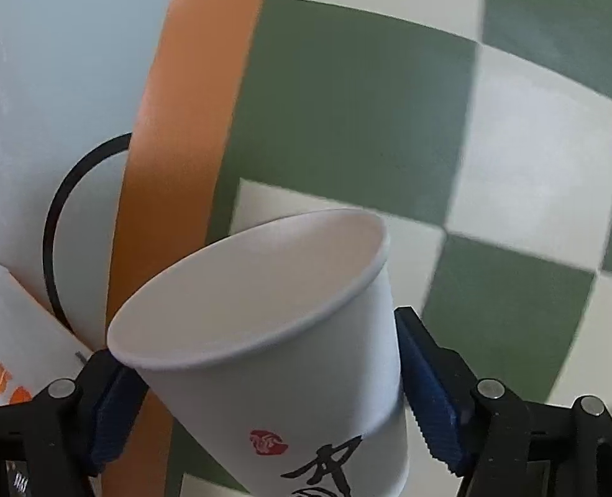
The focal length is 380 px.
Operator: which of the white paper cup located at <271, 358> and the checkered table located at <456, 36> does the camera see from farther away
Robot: the checkered table
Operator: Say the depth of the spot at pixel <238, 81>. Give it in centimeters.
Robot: approx. 14.0 cm
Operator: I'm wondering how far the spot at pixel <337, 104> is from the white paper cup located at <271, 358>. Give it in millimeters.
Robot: approx. 104 mm
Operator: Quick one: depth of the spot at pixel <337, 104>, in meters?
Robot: approx. 0.139 m
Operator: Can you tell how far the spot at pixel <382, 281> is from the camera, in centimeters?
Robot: approx. 8.5 cm
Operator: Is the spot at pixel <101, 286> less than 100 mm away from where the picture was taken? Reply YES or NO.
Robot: NO
